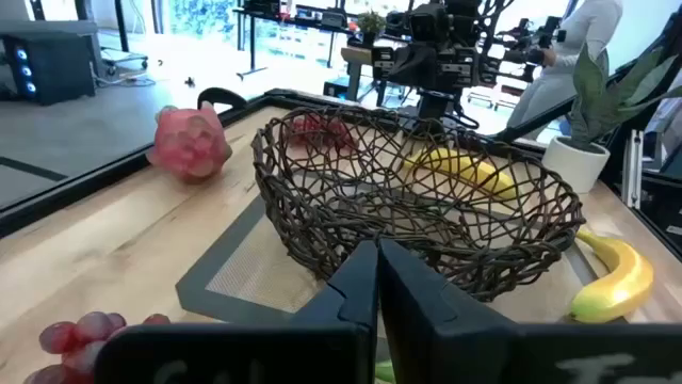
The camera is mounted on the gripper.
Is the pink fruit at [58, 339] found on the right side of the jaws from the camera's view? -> no
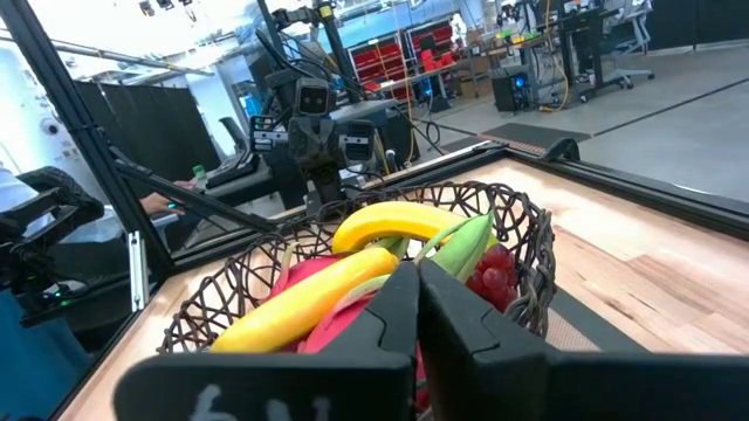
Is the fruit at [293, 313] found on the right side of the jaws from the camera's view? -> no
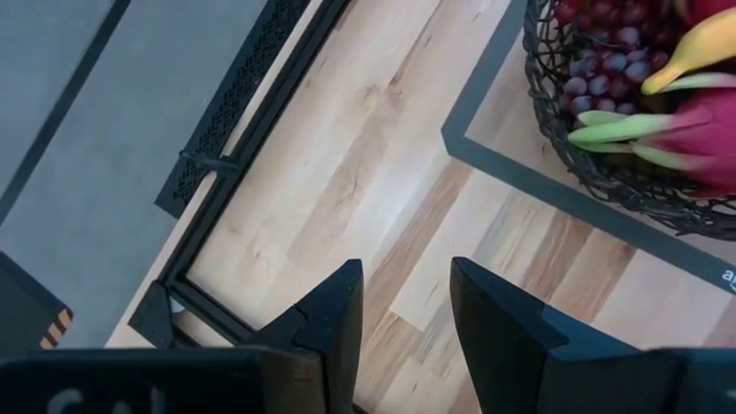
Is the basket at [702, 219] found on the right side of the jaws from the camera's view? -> yes
